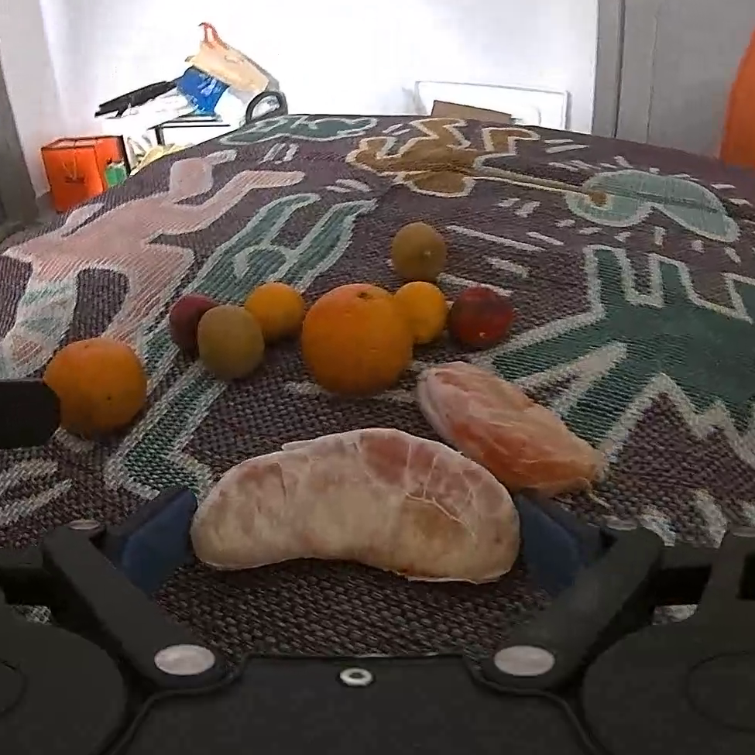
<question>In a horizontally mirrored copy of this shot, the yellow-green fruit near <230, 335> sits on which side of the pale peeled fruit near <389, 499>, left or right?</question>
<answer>Right.</answer>
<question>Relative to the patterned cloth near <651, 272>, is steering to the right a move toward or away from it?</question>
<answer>Toward.</answer>
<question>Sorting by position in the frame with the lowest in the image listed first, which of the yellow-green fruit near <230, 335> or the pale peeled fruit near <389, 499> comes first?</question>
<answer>The pale peeled fruit.</answer>
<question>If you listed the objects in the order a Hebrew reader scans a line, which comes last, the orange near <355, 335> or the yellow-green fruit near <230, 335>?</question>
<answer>The yellow-green fruit.</answer>
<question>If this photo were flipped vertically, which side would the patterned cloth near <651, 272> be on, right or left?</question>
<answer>Right.</answer>
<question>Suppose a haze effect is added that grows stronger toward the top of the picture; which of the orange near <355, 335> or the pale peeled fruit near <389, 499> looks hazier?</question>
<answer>The orange.</answer>
